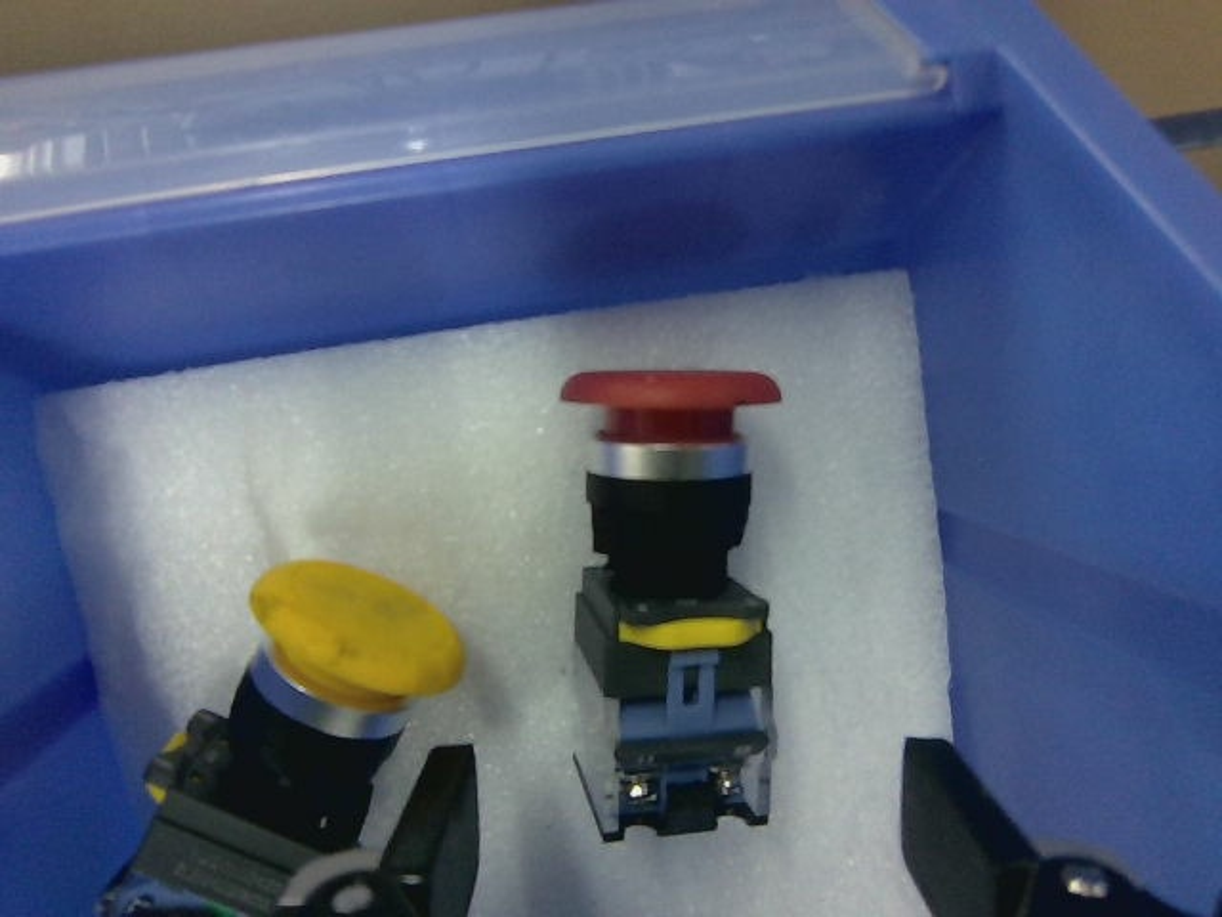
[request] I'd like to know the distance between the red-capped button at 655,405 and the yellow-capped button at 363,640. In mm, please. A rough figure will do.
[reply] 64 millimetres
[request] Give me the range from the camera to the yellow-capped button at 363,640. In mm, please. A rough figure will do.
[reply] 150 millimetres
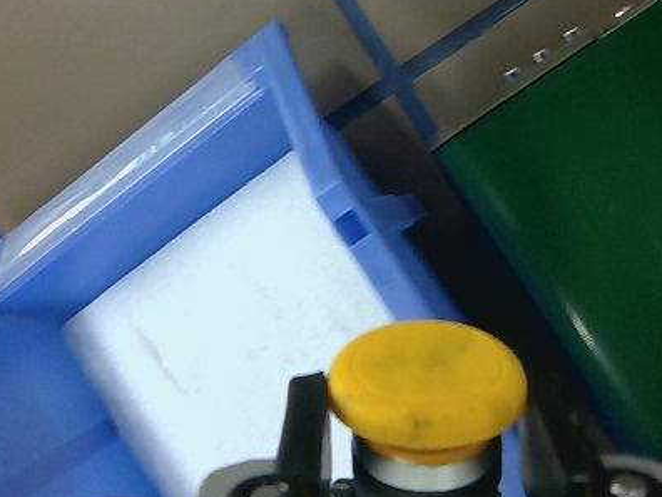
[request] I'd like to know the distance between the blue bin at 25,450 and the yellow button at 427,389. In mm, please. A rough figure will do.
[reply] 259 millimetres
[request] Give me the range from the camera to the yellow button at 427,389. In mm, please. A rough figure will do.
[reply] 144 millimetres
